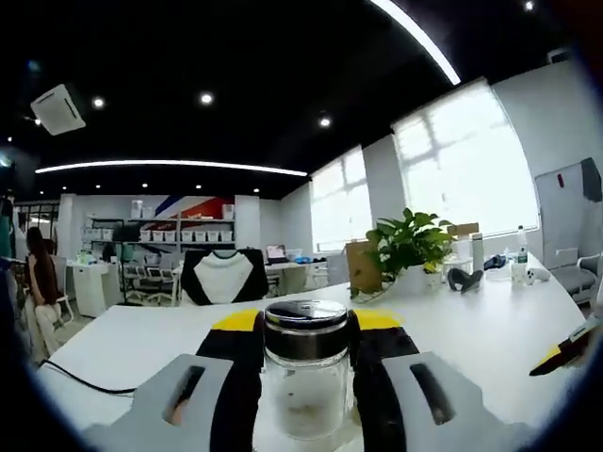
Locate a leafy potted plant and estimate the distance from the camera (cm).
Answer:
(407, 247), 74.2 cm

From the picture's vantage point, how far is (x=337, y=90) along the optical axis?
7.123 feet

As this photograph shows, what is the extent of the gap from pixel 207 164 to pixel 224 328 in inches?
145.24

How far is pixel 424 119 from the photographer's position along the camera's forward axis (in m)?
2.051

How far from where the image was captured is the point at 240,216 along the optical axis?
493.7cm

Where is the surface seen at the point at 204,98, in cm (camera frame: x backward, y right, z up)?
(-163.5, -112.8, 137.6)

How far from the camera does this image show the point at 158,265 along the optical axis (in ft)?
11.824

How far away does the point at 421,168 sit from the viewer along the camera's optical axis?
2191mm

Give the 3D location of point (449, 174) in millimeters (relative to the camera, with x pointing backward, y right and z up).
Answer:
(-1850, 1680, 582)

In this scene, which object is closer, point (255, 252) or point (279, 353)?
point (279, 353)

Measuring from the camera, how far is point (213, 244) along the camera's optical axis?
4.331 m

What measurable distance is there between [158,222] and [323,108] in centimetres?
452.3

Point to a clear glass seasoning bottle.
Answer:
(306, 381)

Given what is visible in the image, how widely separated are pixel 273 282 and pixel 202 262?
3126mm

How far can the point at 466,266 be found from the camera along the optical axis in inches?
28.78

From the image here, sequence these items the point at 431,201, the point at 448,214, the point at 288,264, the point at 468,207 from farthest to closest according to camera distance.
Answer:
the point at 288,264 > the point at 431,201 > the point at 448,214 > the point at 468,207

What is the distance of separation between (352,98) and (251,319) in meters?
2.935

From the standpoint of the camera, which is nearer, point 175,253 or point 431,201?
point 431,201

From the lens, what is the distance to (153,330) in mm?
386

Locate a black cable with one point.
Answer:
(109,391)

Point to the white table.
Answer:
(132,335)
